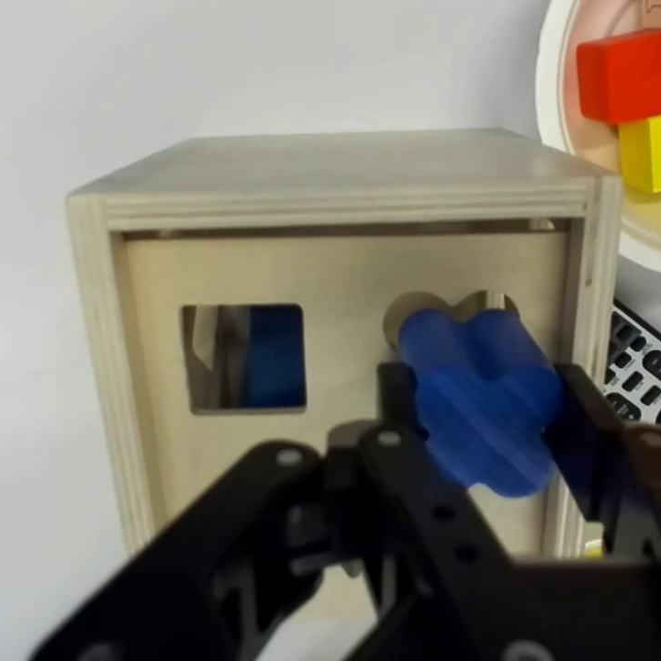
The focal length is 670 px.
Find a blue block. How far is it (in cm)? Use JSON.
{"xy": [482, 413], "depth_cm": 15.7}
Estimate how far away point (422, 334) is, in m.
0.175
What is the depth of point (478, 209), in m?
0.166
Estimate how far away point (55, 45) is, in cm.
28.3
